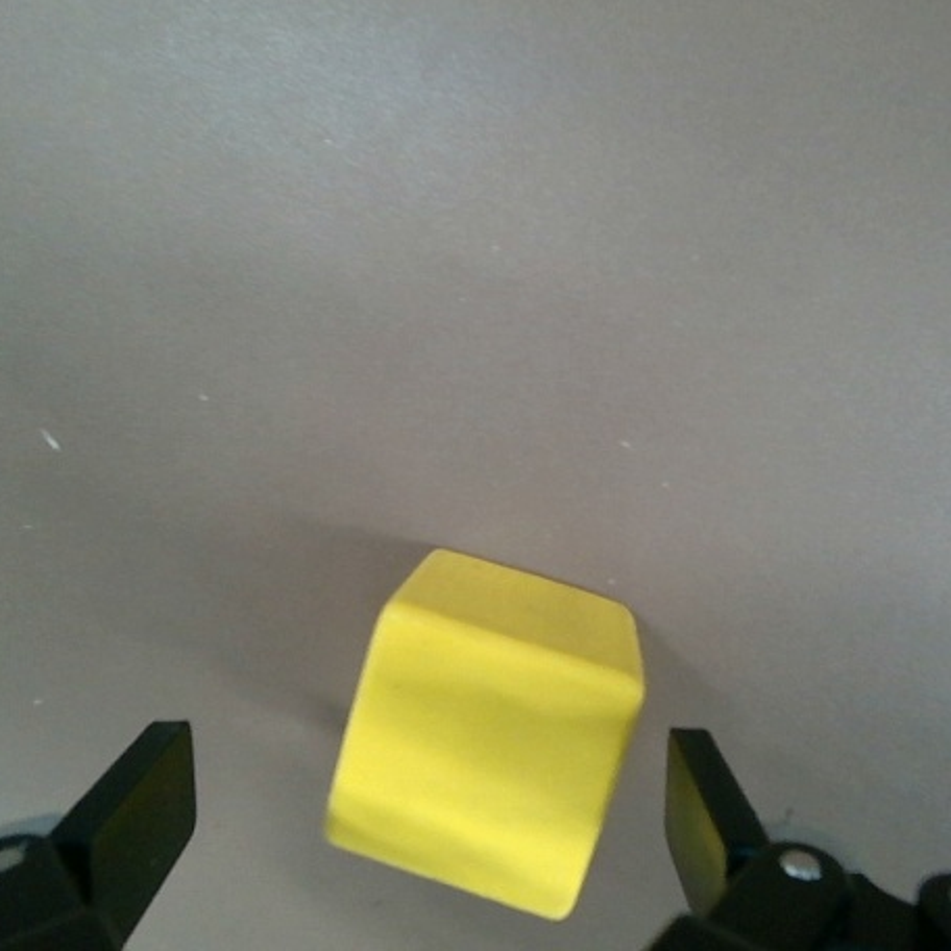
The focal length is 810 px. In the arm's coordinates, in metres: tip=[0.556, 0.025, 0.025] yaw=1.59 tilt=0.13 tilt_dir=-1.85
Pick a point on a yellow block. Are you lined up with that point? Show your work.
Yellow block: pixel (486, 753)
Spot straight below the gripper: (438, 747)
Error right in the image ~ 0.012 m
Error up in the image ~ 0.009 m
Image right, in the arm's axes = (cos(yaw), sin(yaw)) = (cos(1.59), sin(1.59)) = (-0.019, 1.000)
Image up, in the arm's axes = (-sin(yaw), cos(yaw)) = (-1.000, -0.019)
Move = error right * image right + error up * image up = 0.012 * (-0.019, 1.000) + 0.009 * (-1.000, -0.019) = (-0.009, 0.012) m
Goal = tip + move = (0.556, 0.025) + (-0.009, 0.012) = (0.547, 0.037) m
Length of the move = sqrt((-0.009)**2 + 0.012**2) = 0.015 m
Lined up (within 0.02 m)? 0.015 < 0.02, so yes
